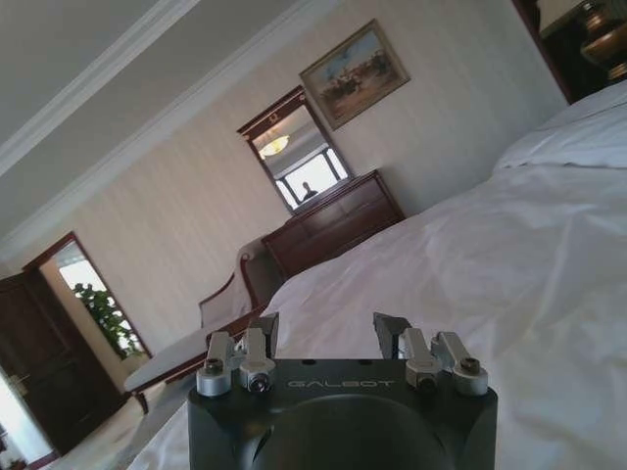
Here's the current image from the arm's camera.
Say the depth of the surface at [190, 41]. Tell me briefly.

It's about 3.00 meters away.

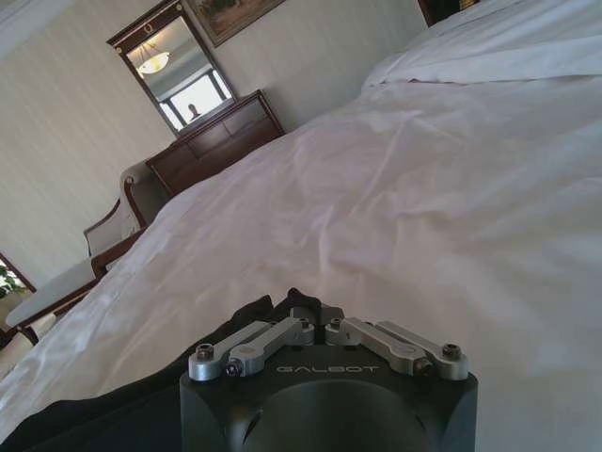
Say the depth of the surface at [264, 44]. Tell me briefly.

It's about 3.28 meters away.

